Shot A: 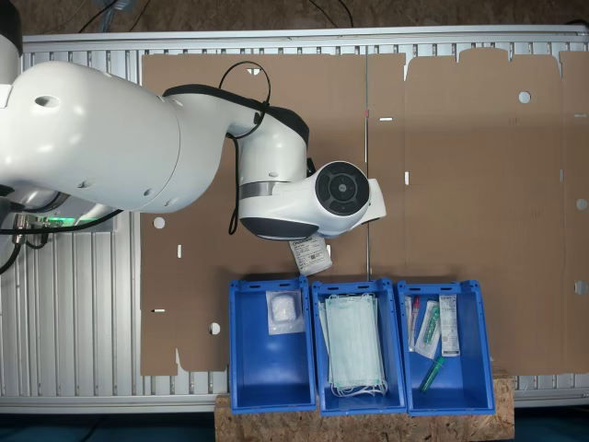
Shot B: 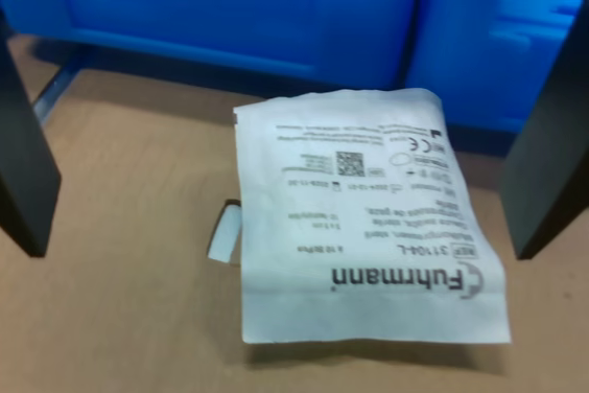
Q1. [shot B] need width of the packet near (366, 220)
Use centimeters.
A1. 6.7 cm.

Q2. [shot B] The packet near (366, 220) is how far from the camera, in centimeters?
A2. 17.8 cm.

